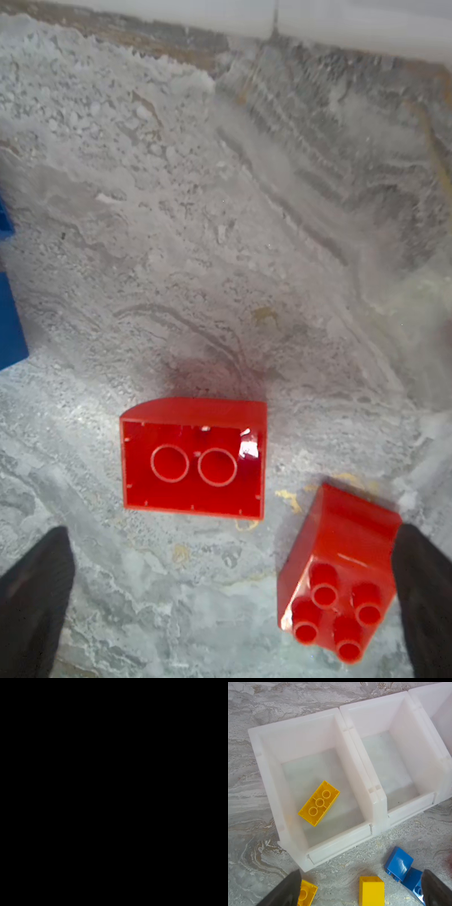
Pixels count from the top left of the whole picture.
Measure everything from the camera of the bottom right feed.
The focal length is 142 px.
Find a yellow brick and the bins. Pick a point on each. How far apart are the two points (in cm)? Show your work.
Yellow brick: at (319, 804), depth ≈ 22.4 cm
Bins: at (292, 720), depth ≈ 18.6 cm
Offset in the image plane ≈ 10.8 cm
Depth offset = 22.4 - 18.6 = 3.8 cm
Total distance = √(offset in the image plane² + depth offset²) = √(10.8² + 3.8²) = 11.4 cm
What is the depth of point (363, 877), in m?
0.22
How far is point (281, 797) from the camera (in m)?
0.17
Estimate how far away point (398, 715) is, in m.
0.25
